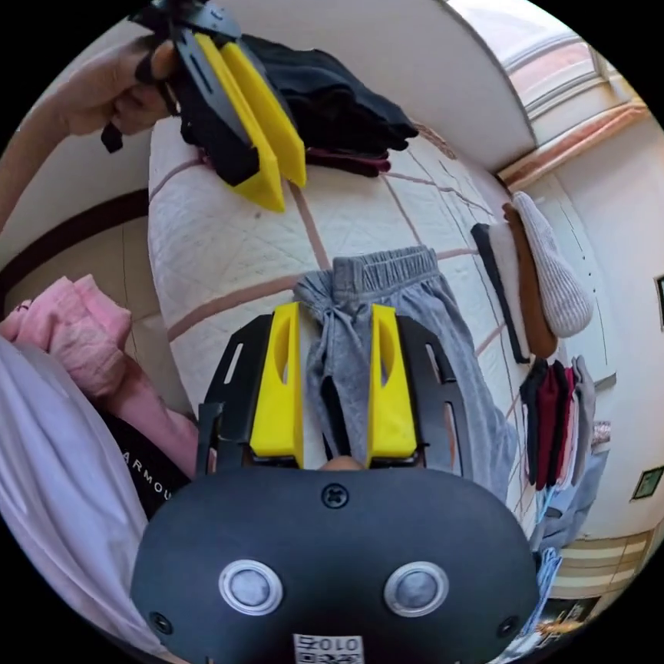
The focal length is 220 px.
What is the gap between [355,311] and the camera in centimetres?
20.8

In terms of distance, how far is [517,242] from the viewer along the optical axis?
371mm

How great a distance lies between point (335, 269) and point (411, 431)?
0.177 m

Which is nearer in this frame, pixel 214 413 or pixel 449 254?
pixel 214 413

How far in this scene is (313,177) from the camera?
0.882 feet

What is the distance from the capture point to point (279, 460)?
0.063 meters

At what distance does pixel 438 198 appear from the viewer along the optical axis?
1.484ft

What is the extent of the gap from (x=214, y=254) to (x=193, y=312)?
62 millimetres

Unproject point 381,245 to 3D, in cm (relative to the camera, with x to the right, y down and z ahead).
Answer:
(7.1, -12.6, 29.4)

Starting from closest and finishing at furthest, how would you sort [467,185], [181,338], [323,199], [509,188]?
[181,338] < [323,199] < [467,185] < [509,188]

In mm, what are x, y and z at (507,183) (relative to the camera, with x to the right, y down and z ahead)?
(1227, -1060, 994)

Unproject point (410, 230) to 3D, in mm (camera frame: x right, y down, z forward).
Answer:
(136, -179, 343)

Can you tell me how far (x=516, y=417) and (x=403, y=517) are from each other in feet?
1.964

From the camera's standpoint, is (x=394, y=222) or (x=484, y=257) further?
(x=484, y=257)

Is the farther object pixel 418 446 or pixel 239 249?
pixel 239 249

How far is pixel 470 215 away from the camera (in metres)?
0.534

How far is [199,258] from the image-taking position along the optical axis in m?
0.191

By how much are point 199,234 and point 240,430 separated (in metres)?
0.216

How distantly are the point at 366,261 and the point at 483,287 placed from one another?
38.4 centimetres

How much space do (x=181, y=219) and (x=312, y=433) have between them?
0.265 meters

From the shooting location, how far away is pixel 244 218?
211mm

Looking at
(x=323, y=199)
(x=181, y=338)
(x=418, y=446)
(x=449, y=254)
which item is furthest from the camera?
(x=449, y=254)

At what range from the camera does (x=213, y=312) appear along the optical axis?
18.7cm
